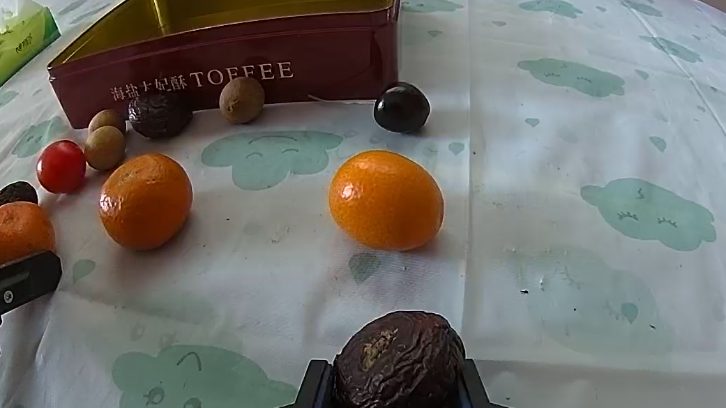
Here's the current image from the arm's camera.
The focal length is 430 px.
1. Which is it in the photo: is the dark cherry-like fruit at x=402, y=109 to the left or to the right of the red tomato at x=61, y=169?
right
2. Does the dark cherry-like fruit at x=402, y=109 exceed the width that fits between gripper fingers opened to 10 millimetres? True or false?
true
